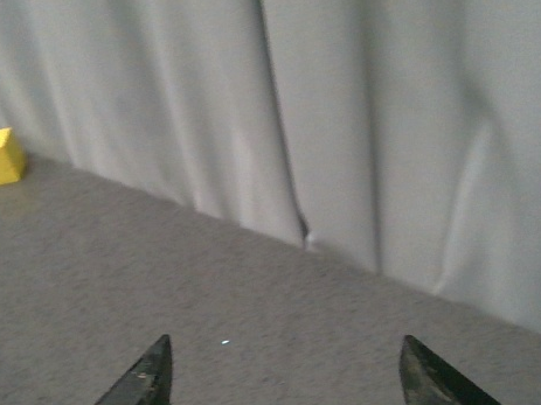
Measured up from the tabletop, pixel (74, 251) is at 0 mm.
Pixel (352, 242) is 35 mm above the tabletop.
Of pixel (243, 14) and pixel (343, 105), pixel (343, 105) is lower.
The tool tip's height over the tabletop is 251 mm.
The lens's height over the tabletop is 332 mm.
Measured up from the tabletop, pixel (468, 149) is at 149 mm.
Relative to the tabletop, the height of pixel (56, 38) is 205 mm.
